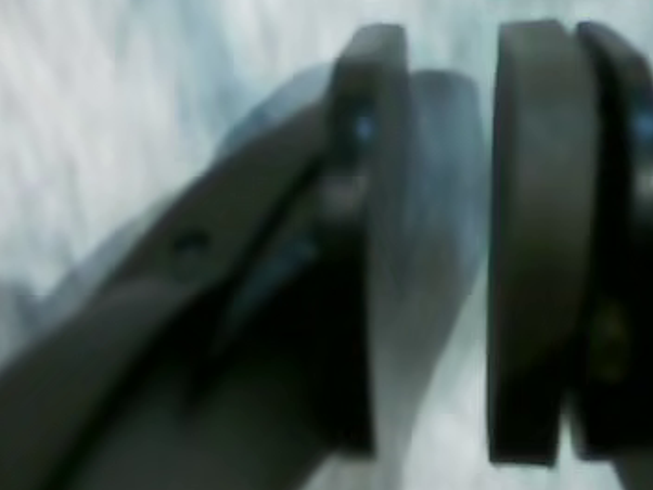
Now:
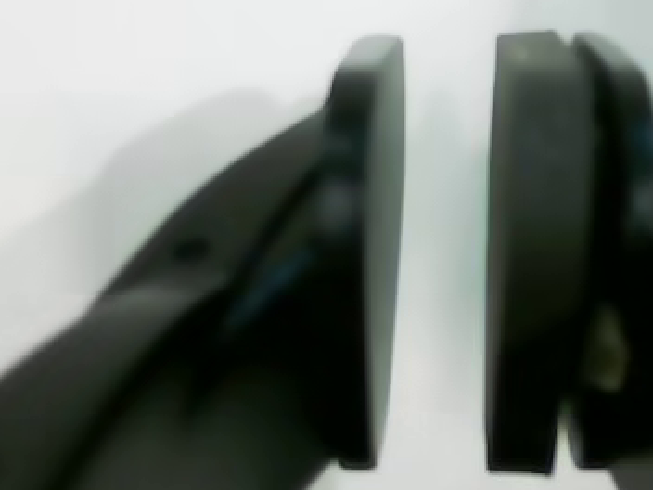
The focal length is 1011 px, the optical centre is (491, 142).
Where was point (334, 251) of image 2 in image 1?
on the gripper
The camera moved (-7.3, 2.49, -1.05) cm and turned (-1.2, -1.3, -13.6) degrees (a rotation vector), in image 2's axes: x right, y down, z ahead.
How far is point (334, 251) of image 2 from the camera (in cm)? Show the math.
In image 1: it moves with the camera, so can't triangulate
Depth ~ 8.8 cm
